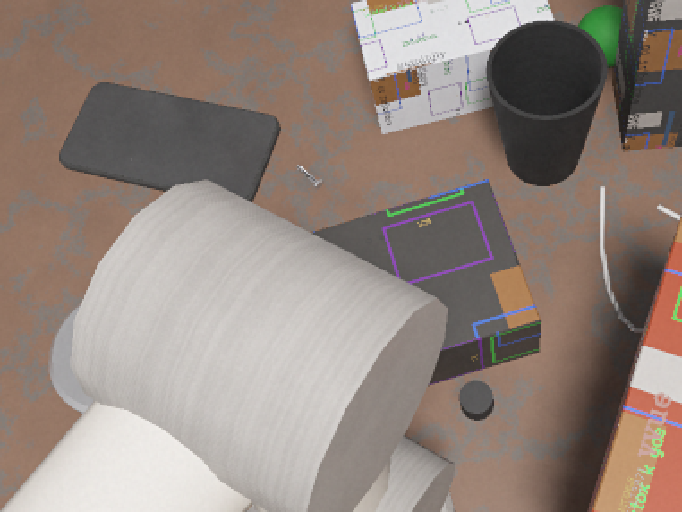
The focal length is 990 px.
**Question:** Guess how far the cap at (477,400) is from the lens. Measure in centimetres. Leave out the unit.
**Answer:** 59.6

**Question:** please estimate depth for the cup at (545,85)
Measure in centimetres. Leave out the unit.
**Answer:** 64.4

**Question:** Find the depth of the point at (532,154). Measure in centimetres. Leave out the unit.
**Answer:** 61.9

**Question:** What is the distance between the camera and the point at (369,115) in centimetres? Leave out the unit.
**Answer:** 71.0

**Question:** Give me the depth of the point at (675,138). Measure in centimetres. Leave out the unit.
**Answer:** 65.0

